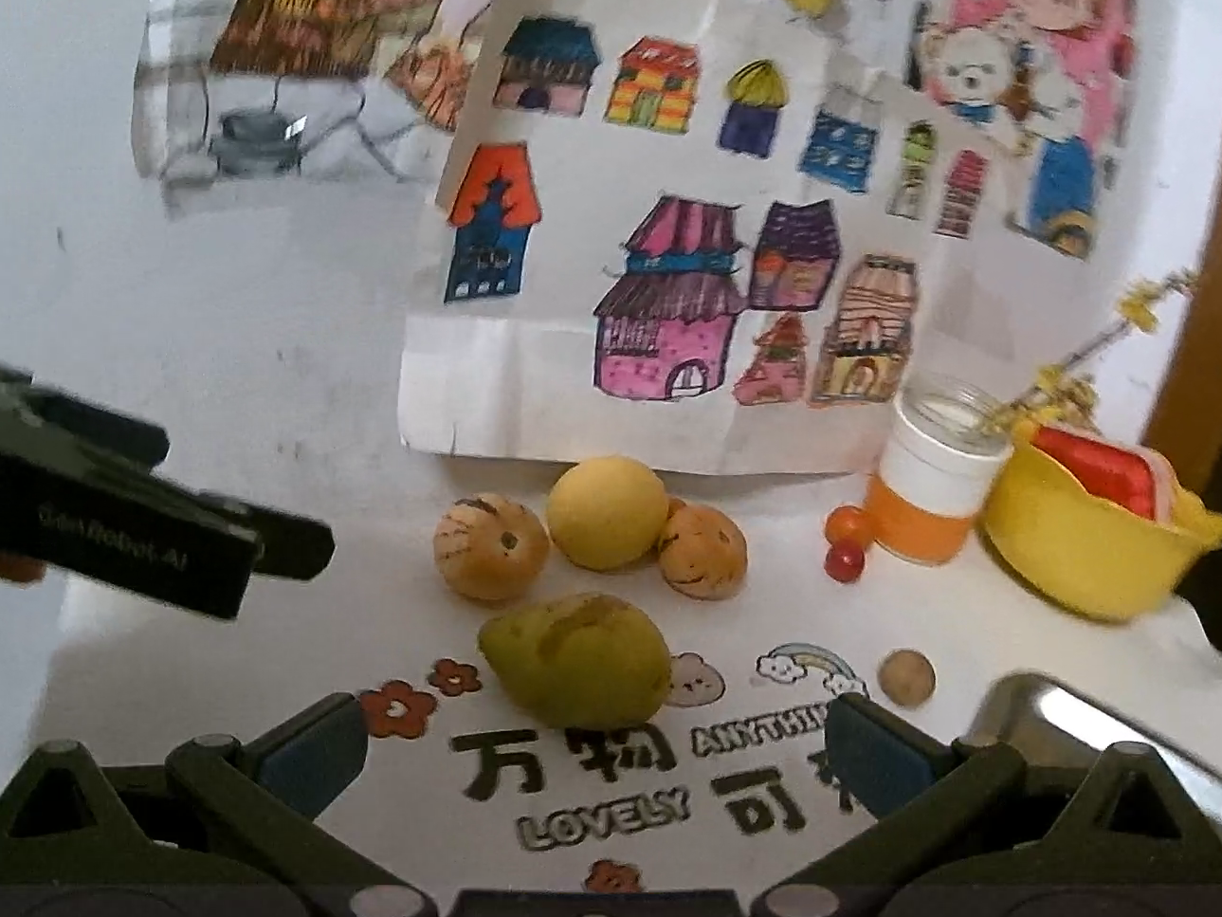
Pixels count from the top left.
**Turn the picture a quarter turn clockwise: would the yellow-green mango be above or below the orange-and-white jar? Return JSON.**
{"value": "above"}

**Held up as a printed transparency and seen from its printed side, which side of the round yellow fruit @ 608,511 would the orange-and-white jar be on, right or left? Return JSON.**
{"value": "right"}

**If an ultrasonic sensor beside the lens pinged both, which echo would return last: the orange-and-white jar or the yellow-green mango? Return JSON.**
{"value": "the orange-and-white jar"}

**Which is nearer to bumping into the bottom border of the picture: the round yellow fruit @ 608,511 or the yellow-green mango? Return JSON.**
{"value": "the yellow-green mango"}

